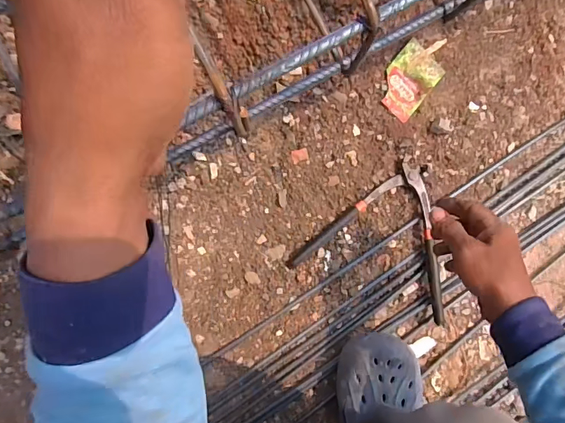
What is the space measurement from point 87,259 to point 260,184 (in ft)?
1.29

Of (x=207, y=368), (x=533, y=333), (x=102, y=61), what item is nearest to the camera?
(x=102, y=61)

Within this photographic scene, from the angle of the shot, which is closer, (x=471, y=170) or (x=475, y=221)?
(x=475, y=221)

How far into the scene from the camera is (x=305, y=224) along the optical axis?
0.57 m

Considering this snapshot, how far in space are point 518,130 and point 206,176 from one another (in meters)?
0.43

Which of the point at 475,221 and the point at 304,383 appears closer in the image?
the point at 475,221

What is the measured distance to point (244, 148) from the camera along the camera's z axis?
56.4 centimetres

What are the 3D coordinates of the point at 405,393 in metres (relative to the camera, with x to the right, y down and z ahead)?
(0.151, 0.224, 0.510)

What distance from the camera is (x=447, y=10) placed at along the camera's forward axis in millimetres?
424

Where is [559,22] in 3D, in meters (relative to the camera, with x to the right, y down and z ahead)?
(0.396, -0.268, 0.618)

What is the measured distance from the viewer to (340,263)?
0.57m

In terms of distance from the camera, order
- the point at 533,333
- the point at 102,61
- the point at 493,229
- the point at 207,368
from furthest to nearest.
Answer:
the point at 207,368
the point at 493,229
the point at 533,333
the point at 102,61

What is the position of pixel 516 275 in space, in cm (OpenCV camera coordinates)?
(21.3, 5.9, 37.8)

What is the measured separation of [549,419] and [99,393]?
13.32 inches

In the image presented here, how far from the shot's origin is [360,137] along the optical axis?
585 millimetres

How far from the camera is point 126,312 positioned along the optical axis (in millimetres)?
201

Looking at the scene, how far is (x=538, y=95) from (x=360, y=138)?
26.9 centimetres

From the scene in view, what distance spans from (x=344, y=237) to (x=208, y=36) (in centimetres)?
29.8

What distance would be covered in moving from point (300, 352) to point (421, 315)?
173mm

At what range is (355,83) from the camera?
57.7cm

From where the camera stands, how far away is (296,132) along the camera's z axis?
57.0cm

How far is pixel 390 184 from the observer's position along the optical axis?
22.85 inches

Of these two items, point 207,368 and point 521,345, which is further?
point 207,368
